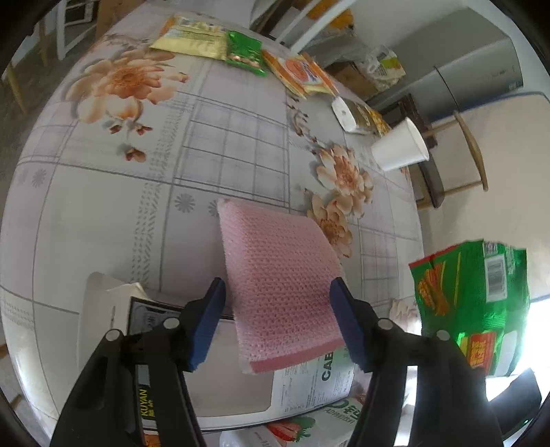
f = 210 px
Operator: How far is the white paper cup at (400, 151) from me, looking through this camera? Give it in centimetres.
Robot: Roughly 26.3 centimetres.
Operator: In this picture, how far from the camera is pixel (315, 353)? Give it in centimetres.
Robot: Roughly 10.8 centimetres.
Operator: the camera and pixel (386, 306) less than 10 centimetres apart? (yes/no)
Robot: No.
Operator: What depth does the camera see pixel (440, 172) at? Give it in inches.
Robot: Roughly 44.6 inches.
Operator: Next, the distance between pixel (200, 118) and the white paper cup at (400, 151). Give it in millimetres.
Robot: Roughly 278 millimetres.
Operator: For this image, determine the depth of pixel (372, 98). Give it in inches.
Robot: Roughly 52.8 inches.
